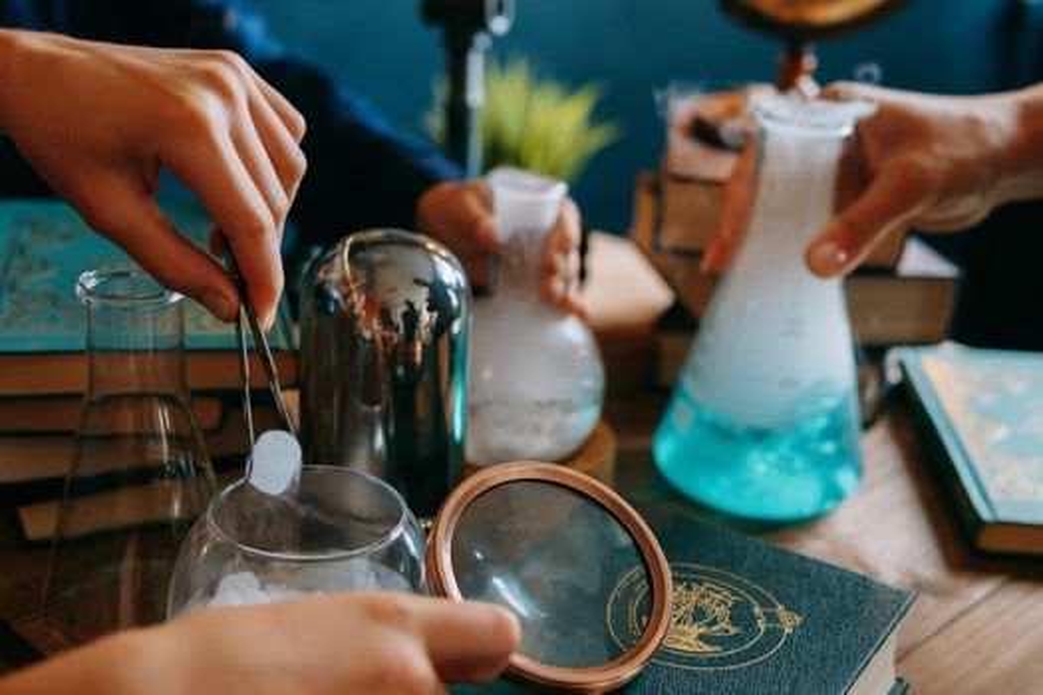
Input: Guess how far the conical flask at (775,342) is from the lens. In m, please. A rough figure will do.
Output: Maybe 0.75 m.
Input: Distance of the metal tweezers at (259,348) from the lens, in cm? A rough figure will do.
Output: Maybe 61 cm.
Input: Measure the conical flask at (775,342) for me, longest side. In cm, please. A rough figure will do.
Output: around 18 cm
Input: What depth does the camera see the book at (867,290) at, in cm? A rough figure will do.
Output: Looks like 88 cm.
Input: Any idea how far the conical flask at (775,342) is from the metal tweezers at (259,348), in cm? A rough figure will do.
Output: Roughly 25 cm.
